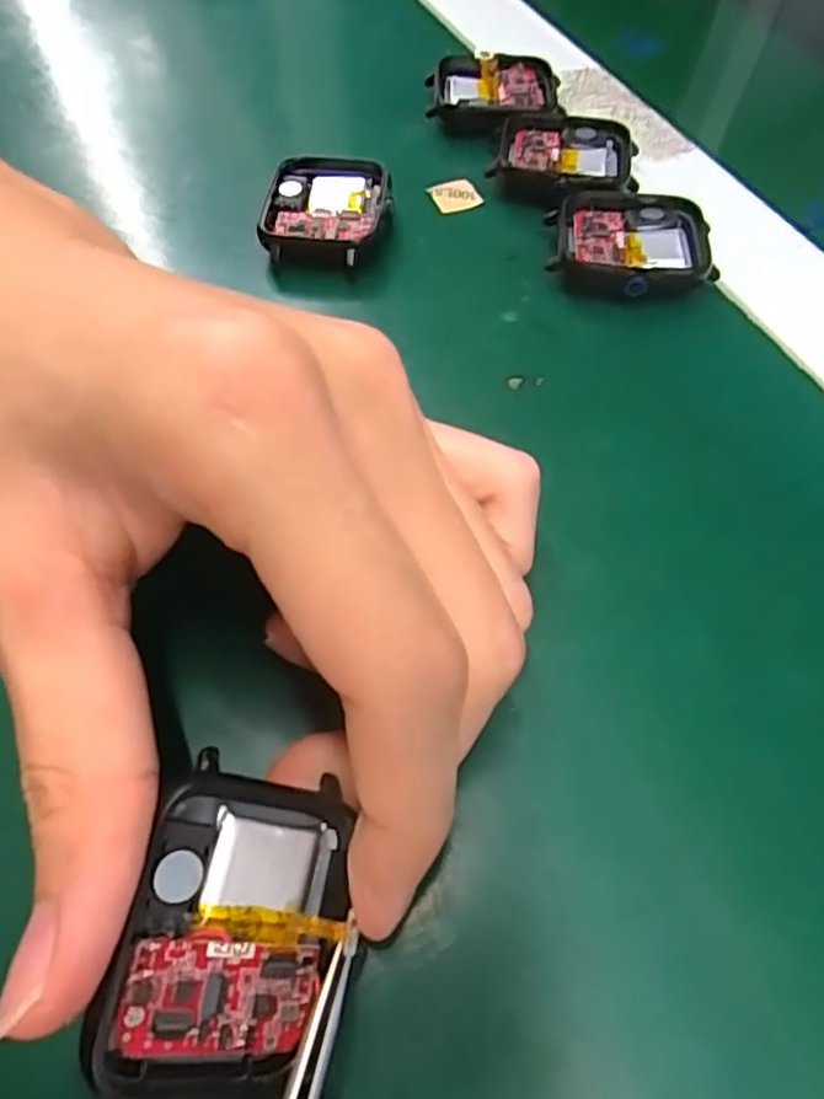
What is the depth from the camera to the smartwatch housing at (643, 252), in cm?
21.1
